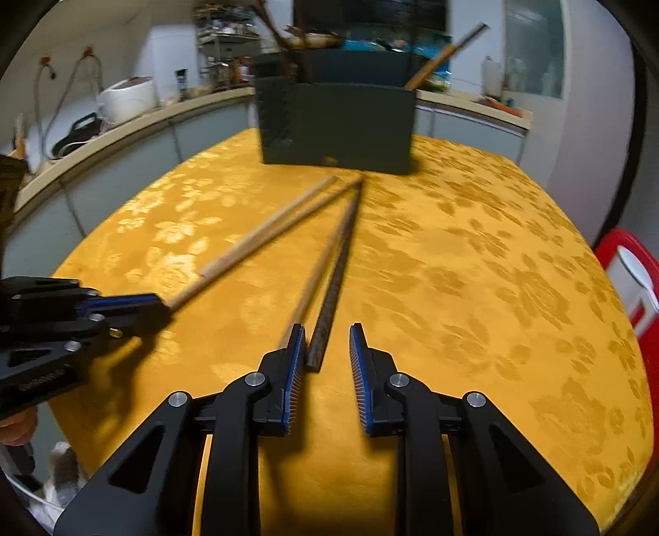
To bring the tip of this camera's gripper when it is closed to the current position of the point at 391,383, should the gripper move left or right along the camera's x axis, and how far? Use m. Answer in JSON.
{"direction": "right", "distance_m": 0.020}

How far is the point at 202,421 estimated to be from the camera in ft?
0.197

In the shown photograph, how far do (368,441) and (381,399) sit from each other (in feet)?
0.127

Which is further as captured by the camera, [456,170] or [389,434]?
[456,170]

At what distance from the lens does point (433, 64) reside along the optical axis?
7.19 inches

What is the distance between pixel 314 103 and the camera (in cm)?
25.6

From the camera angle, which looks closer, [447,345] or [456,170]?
[447,345]

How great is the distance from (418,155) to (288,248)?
1.006 ft

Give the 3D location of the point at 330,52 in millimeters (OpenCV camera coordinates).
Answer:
(5, -278, 234)

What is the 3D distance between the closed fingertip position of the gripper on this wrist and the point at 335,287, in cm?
3.9

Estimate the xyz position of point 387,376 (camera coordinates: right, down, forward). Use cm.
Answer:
(2.1, 3.6, 8.1)

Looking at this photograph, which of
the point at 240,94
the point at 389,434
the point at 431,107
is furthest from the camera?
the point at 240,94

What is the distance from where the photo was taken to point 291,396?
0.075 meters

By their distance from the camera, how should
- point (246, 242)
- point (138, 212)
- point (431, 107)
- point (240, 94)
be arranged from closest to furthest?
point (246, 242), point (138, 212), point (431, 107), point (240, 94)

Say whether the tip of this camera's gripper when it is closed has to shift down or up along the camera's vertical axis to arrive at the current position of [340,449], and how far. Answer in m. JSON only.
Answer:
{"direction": "down", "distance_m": 0.039}

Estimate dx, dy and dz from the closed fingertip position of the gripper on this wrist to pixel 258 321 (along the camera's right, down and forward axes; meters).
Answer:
(-0.040, -0.008, 0.010)

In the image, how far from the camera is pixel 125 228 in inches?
8.85

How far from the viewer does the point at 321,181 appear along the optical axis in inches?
10.86

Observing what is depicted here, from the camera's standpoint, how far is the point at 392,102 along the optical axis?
0.234m

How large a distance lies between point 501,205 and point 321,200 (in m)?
0.218

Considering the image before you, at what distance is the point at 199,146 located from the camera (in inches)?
30.78

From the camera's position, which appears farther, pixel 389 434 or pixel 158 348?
pixel 158 348

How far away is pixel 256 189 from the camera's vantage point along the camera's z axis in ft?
0.873

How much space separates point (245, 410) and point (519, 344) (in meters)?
0.153

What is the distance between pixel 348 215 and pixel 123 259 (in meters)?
0.217

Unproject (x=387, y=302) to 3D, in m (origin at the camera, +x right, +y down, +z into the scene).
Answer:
(0.036, 0.019, 0.149)

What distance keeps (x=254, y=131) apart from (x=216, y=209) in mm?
386
